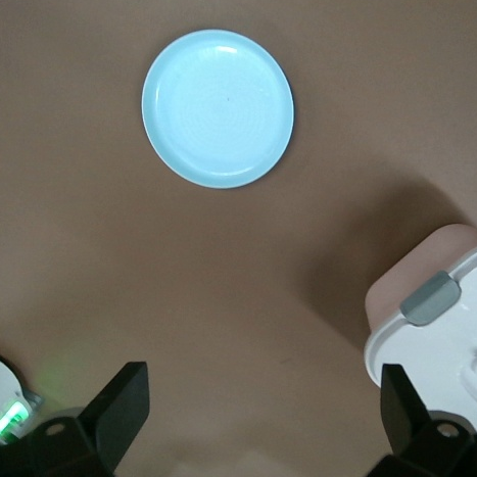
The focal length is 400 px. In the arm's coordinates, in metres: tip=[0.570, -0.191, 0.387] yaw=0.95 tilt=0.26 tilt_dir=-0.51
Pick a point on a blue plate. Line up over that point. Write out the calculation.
Blue plate: pixel (217, 104)
Where the gripper would land: (272, 183)
Offset right in the picture ≈ -0.065 m
Offset up in the picture ≈ 0.103 m
Picture right, in the arm's axes = (cos(yaw), sin(yaw)) = (cos(0.95), sin(0.95)) = (0.582, 0.813)
Picture up, in the arm's axes = (-sin(yaw), cos(yaw)) = (-0.813, 0.582)
Move = offset right × picture right + offset up × picture up = -0.065 × (0.582, 0.813) + 0.103 × (-0.813, 0.582) = (-0.122, 0.007) m
New position = tip + move = (0.570, -0.191) + (-0.122, 0.007) = (0.448, -0.184) m
Distance to move = √((-0.122)² + 0.007²) = 0.122 m
Lined up to begin with (within 0.02 m)? 0.122 ≥ 0.02, so no
